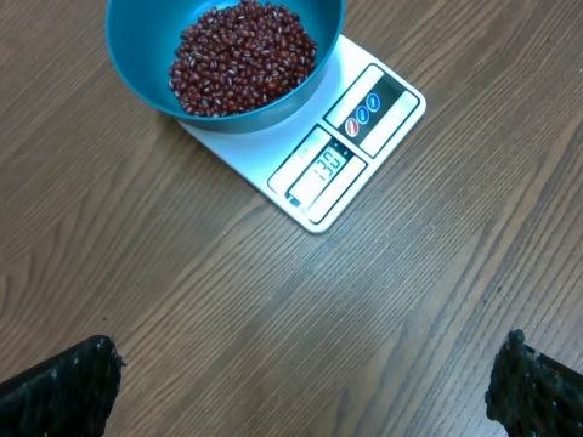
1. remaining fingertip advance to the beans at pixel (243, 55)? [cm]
Looking down the gripper's axis, the fingertips are behind the beans at pixel (243, 55) by 26.4 cm.
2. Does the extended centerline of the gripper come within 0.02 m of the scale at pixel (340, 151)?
No.
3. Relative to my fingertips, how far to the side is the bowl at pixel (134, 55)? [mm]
The left-right offset of the bowl at pixel (134, 55) with respect to the end effector is 130 mm left.
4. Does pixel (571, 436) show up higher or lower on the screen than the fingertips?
Pixel (571, 436) is lower in the camera image.
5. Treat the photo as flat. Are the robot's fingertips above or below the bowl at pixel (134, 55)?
In the photo, the robot's fingertips are below the bowl at pixel (134, 55).
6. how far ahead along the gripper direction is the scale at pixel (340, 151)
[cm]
The fingertips would draw level with the scale at pixel (340, 151) after a forward move of 24.9 cm.
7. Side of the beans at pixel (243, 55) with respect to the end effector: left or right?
To bring the tool in line with the beans at pixel (243, 55), nudge it left.
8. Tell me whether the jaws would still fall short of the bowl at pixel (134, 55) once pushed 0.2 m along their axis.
Yes.
